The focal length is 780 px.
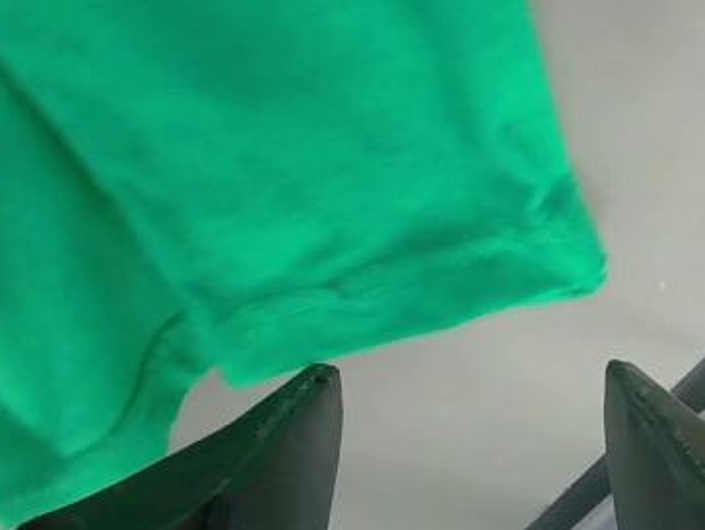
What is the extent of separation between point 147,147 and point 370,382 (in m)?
0.098

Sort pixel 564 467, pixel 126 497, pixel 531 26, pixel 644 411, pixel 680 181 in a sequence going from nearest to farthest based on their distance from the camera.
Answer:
pixel 126 497, pixel 644 411, pixel 531 26, pixel 680 181, pixel 564 467

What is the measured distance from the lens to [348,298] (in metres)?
0.209

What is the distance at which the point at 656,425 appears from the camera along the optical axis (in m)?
0.103

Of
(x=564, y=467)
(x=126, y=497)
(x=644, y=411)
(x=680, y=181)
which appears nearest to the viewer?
(x=126, y=497)

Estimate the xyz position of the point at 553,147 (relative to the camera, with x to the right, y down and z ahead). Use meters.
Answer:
(0.048, -0.028, 0.181)

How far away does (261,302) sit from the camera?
21.2 centimetres

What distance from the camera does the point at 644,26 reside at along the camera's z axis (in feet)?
0.540

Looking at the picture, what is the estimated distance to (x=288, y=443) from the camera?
0.110 meters

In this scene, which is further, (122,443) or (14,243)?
(122,443)

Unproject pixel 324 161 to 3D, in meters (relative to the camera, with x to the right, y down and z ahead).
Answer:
(-0.006, -0.024, 0.187)

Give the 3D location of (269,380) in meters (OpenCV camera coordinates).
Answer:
(-0.023, 0.032, 0.221)

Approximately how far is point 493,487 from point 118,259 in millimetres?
156

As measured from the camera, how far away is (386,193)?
0.192m

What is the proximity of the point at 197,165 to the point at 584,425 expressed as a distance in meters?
0.154

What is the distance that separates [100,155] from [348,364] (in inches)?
3.61

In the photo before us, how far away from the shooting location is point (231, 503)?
0.087m

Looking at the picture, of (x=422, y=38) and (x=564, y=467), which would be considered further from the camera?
(x=564, y=467)

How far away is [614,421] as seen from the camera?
131 mm

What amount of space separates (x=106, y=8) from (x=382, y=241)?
82 millimetres

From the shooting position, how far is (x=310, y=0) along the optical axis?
0.533 ft

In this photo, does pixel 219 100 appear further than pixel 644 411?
Yes
